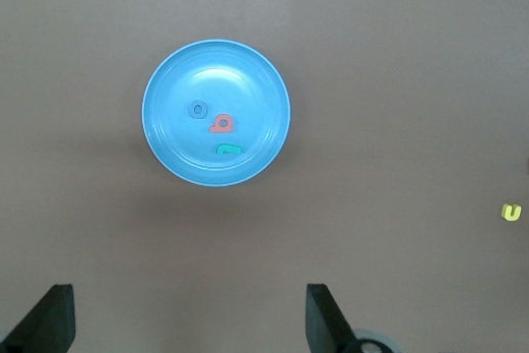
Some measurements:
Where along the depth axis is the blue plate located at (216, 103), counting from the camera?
0.541 meters
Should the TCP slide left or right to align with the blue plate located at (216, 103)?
right
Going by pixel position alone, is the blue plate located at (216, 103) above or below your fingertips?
above
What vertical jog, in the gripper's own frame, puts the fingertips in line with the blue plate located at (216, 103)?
up by 0.084 meters
